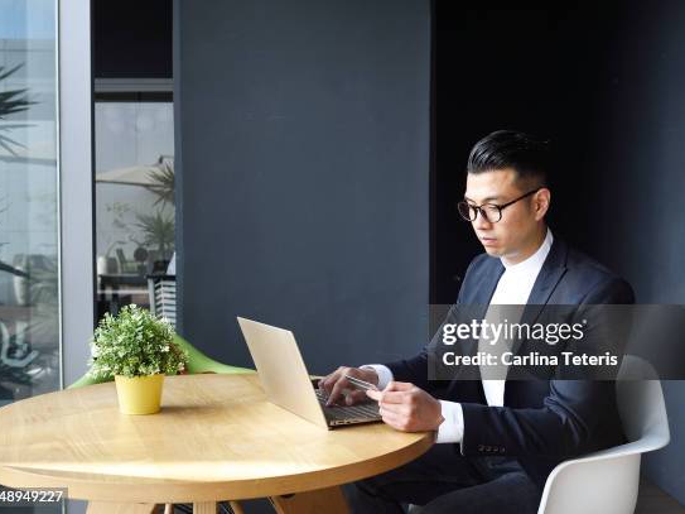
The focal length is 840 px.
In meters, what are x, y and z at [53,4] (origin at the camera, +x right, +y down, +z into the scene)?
(-1.23, -1.08, 3.60)

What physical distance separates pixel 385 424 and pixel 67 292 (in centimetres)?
209

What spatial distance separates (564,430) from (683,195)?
277 centimetres

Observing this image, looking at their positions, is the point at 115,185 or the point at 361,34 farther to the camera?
the point at 115,185

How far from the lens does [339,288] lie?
12.3 ft

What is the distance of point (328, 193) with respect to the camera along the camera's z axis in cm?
376

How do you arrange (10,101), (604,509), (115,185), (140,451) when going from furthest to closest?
(115,185)
(10,101)
(604,509)
(140,451)

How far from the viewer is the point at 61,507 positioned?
355 centimetres

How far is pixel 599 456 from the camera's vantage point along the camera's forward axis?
201 cm

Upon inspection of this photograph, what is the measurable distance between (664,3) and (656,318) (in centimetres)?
174

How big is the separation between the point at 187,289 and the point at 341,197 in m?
0.80

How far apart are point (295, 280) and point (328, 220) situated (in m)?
0.31

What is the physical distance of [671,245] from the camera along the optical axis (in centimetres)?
456

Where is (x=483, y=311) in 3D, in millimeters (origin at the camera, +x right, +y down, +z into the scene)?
(465, 178, 2744)

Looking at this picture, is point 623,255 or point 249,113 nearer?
point 249,113

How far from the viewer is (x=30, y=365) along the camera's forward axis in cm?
359

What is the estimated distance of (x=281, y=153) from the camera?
3748 millimetres

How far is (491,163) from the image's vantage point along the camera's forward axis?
2475 millimetres

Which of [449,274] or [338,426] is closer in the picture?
[338,426]

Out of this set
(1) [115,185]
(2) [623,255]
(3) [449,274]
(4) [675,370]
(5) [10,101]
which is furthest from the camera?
(1) [115,185]

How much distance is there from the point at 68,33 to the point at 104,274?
4826 mm

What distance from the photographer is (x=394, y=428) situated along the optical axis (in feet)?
6.42

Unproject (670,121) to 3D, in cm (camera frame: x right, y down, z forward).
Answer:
(178, -73, 451)
